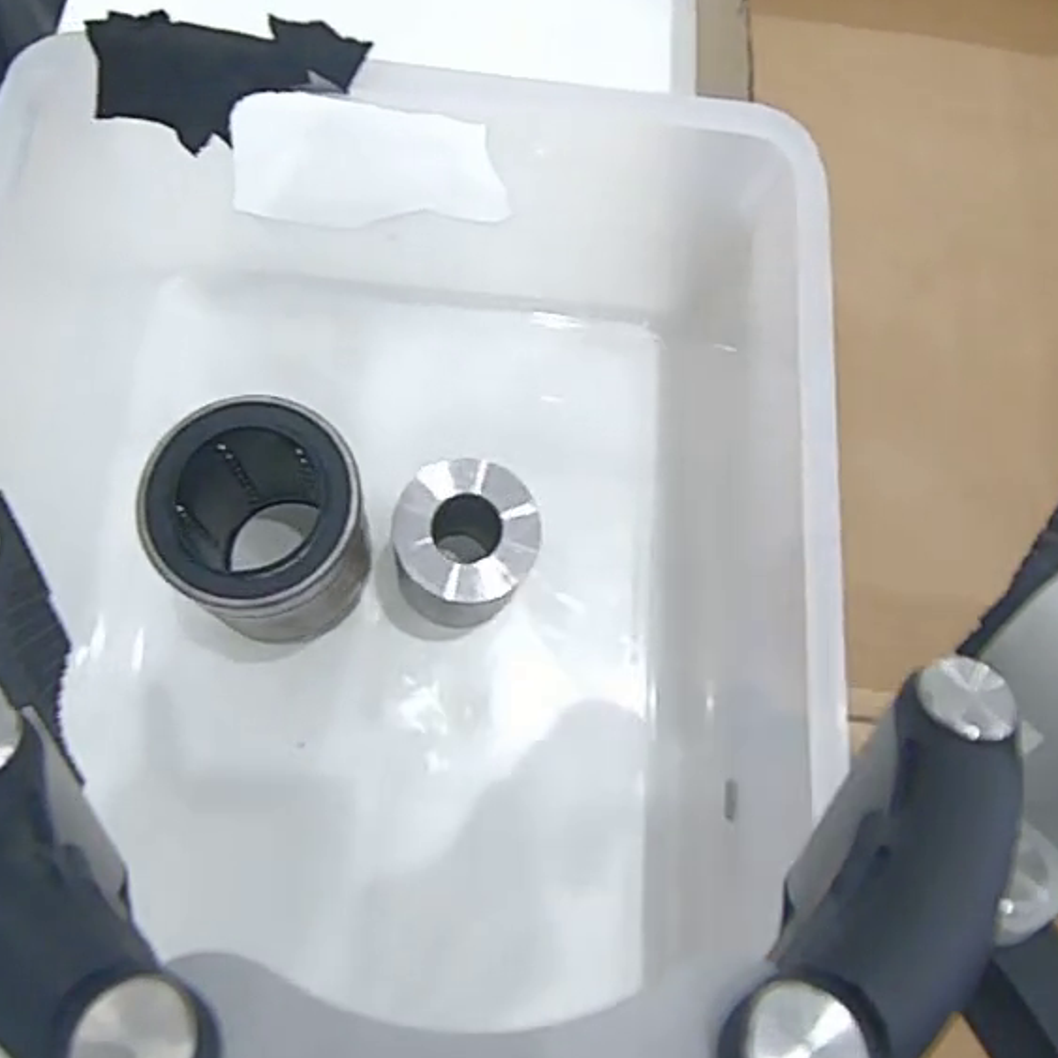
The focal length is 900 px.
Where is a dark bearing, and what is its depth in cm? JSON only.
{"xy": [235, 466], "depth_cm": 23.1}
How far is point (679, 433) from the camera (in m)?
0.291
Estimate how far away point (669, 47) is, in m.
0.351
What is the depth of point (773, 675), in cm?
19.7
